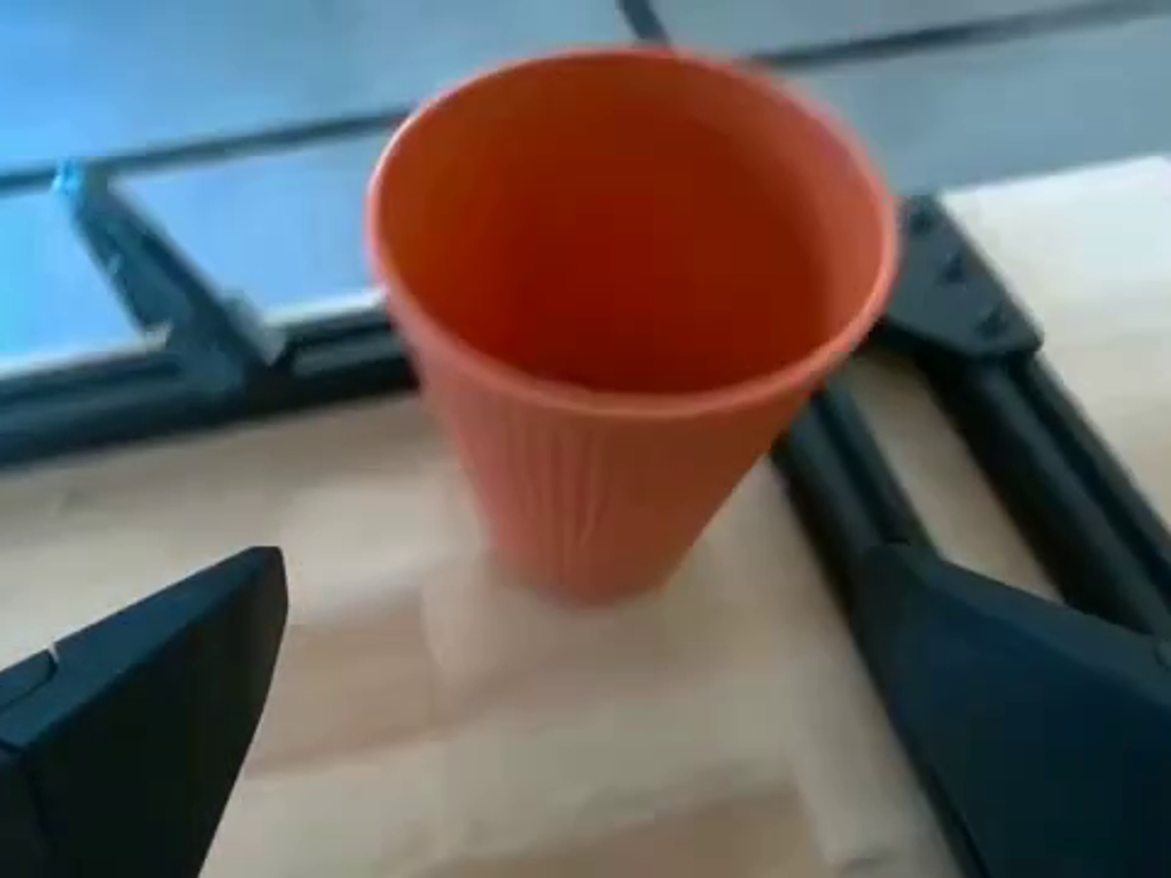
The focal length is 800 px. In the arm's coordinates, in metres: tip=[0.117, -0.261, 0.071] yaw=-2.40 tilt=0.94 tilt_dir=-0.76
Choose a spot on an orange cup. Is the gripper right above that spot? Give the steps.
Orange cup: pixel (633, 308)
Spot straight below the gripper: (587, 734)
Error right in the image ≈ 0.014 m
Error up in the image ≈ 0.078 m
Image right, in the arm's axes = (cos(yaw), sin(yaw)) = (cos(-2.40), sin(-2.40)) = (-0.737, -0.675)
Image up, in the arm's axes = (-sin(yaw), cos(yaw)) = (0.675, -0.737)
Move = error right × image right + error up × image up = 0.014 × (-0.737, -0.675) + 0.078 × (0.675, -0.737) = (0.042, -0.067) m
New position = tip + move = (0.117, -0.261) + (0.042, -0.067) = (0.159, -0.328) m
Distance to move = √(0.042² + (-0.067)²) = 0.079 m
Lined up (within 0.02 m)? 0.079 ≥ 0.02, so no
